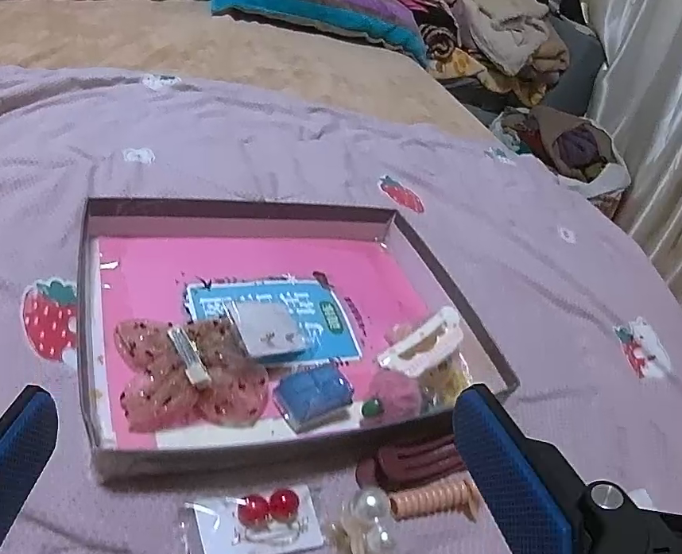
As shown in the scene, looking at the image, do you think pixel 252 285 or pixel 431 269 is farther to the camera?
pixel 431 269

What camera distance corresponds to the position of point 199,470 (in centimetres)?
25.9

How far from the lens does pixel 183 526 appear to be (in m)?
0.23

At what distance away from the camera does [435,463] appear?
31.9 cm

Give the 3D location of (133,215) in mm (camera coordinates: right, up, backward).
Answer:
(-170, 51, -378)

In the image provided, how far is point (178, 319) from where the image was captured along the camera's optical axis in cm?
33.9

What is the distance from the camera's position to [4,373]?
25.1cm

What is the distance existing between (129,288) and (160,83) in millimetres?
394

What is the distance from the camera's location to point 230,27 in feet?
3.29

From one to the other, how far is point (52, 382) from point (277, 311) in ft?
0.54

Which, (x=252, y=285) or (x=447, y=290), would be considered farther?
(x=447, y=290)

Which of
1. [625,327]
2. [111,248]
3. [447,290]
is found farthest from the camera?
[625,327]

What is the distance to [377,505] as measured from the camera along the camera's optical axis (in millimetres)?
256

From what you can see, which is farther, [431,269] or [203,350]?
[431,269]

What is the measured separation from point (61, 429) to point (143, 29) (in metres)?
0.88

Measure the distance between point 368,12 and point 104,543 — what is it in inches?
51.32

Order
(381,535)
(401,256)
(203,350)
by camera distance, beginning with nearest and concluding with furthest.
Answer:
(381,535) < (203,350) < (401,256)

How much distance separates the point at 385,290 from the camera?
450 millimetres

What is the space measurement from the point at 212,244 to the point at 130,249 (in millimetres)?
73

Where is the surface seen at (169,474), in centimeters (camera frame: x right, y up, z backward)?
(-9.3, -11.4, -25.0)

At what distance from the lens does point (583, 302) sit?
54.7cm

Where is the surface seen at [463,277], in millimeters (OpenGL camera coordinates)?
(128, -1, -499)

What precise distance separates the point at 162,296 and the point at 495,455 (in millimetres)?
307
